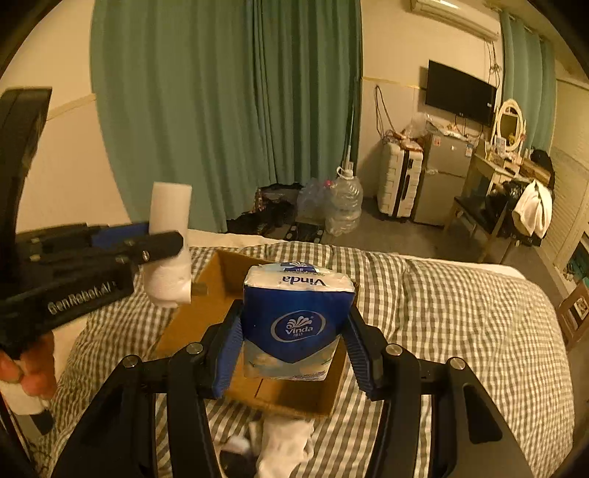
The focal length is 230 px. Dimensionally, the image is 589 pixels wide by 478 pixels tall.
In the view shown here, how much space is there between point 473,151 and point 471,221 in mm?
695

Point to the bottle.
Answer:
(170,220)

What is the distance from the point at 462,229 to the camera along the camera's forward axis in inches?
65.37

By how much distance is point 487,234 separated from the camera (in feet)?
3.345

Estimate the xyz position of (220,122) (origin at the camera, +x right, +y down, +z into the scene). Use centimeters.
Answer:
(-47.9, -81.2, 127.6)

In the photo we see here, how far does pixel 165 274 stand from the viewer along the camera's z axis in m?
0.152

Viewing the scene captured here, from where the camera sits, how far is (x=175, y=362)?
62mm

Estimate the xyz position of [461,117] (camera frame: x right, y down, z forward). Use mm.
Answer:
(1505, -1164, 1372)

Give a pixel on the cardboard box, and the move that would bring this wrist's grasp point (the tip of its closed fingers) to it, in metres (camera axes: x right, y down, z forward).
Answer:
[206, 311], offset (-0.139, 0.067, 0.202)

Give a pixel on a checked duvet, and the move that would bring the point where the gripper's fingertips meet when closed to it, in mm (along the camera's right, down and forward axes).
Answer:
(460, 311), offset (328, 92, 216)

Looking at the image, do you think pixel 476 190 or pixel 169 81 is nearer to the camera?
pixel 169 81

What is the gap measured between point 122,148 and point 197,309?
2.545 feet

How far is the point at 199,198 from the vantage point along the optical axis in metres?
1.241

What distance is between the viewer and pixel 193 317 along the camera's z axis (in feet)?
0.962

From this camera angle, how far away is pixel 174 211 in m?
0.150

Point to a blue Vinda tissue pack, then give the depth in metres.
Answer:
(295,324), 0.096 metres

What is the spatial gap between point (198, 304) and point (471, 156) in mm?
2007

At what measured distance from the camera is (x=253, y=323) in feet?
0.316

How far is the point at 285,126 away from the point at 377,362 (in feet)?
7.165

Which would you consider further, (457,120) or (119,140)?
(457,120)

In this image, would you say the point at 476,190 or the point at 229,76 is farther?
the point at 476,190
